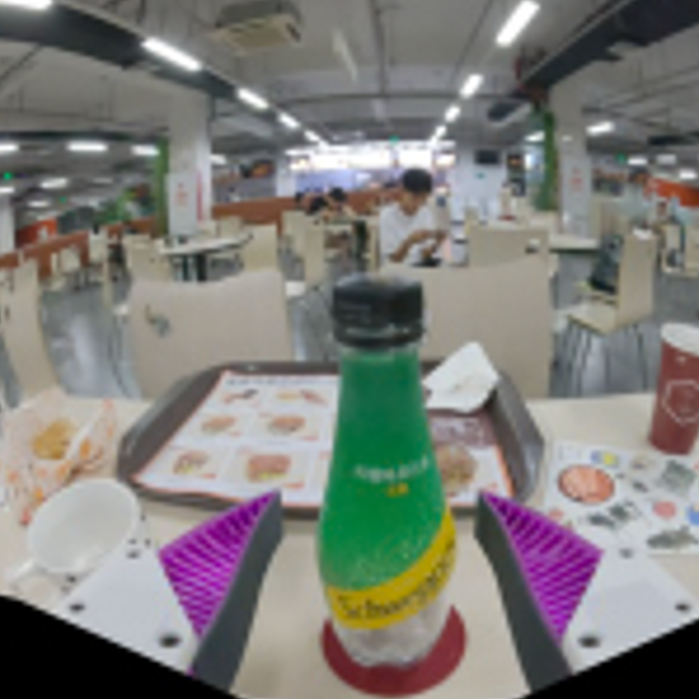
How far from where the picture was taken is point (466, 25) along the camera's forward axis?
378.4 centimetres

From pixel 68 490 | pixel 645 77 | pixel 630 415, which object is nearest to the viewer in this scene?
pixel 68 490

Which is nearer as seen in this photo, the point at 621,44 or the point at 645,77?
the point at 621,44

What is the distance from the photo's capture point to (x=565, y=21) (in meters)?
3.117

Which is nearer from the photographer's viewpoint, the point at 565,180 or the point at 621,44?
the point at 621,44

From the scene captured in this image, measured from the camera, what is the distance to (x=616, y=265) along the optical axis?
6.778 feet

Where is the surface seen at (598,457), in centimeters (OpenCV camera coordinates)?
(24.5, 10.9, 34.4)

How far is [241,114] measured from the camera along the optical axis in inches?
259.67

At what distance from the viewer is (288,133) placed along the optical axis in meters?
6.811

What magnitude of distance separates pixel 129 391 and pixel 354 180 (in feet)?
19.136

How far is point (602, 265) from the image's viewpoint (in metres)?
2.199

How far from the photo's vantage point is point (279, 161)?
686.7 cm

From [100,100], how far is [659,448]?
24.368ft

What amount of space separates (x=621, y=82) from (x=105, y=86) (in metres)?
7.690

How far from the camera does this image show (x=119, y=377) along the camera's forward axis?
2.608 metres

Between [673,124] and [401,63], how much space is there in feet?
16.499

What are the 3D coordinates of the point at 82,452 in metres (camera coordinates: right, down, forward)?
(-0.291, 0.110, 0.360)

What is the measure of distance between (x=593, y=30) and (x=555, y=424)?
4.488 metres

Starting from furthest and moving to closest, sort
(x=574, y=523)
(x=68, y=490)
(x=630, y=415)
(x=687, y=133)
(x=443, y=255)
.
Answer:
(x=687, y=133) > (x=443, y=255) > (x=630, y=415) > (x=574, y=523) > (x=68, y=490)

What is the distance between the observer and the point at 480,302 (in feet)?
2.324

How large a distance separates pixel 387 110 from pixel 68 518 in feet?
25.624

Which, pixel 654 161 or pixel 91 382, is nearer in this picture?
pixel 91 382

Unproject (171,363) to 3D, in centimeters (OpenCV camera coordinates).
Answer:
(-35.3, 2.8, 75.5)
